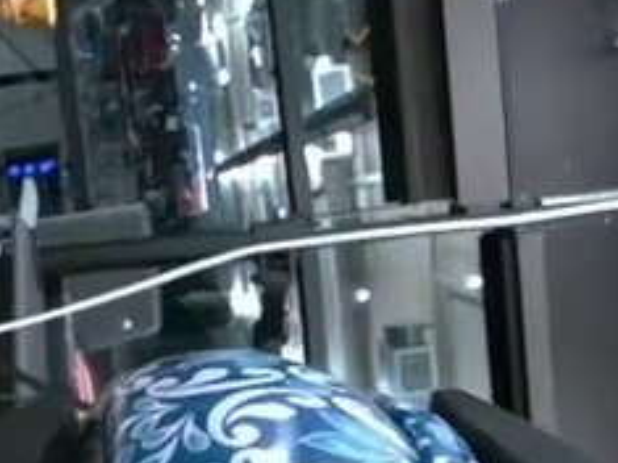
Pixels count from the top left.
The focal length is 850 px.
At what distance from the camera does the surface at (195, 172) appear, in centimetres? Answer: 351.7
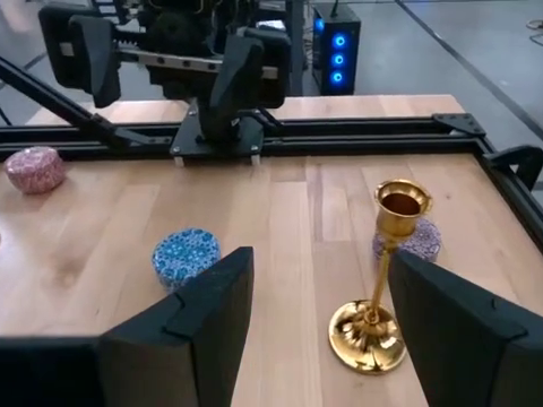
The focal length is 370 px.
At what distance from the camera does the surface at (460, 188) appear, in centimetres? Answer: 45.2
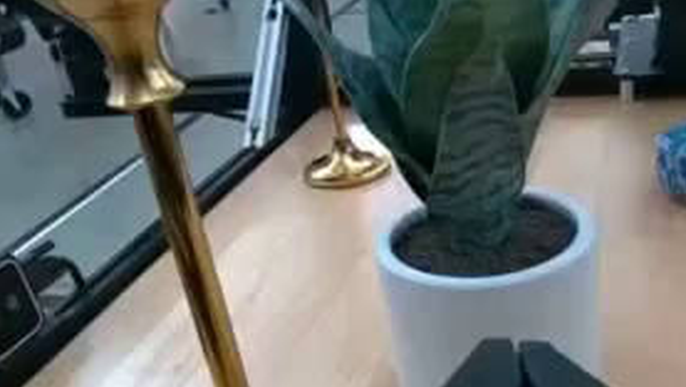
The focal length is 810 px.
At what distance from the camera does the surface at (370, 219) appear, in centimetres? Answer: 54.9
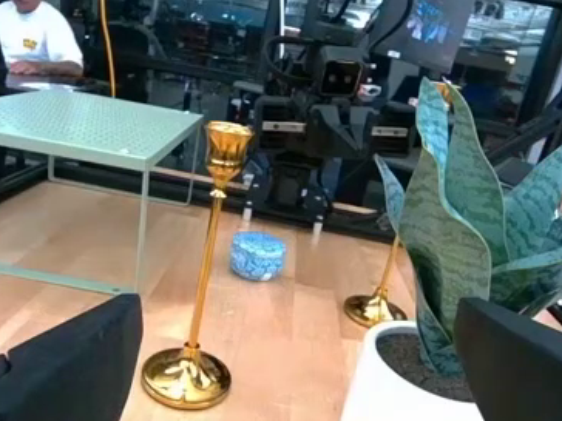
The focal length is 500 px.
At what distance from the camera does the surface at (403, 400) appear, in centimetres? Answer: 29.3
